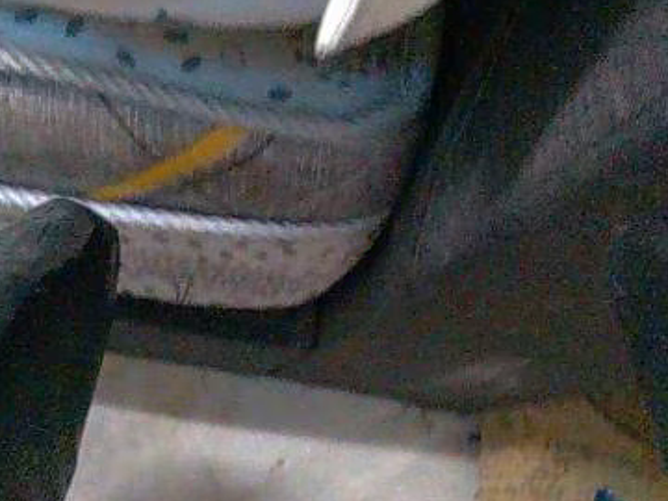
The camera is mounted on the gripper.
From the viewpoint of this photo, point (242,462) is 63.8 centimetres away.
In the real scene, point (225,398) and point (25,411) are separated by 58.9 centimetres, point to point.
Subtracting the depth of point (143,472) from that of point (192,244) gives -28.4 centimetres.
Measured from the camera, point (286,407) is 66.0 centimetres away.
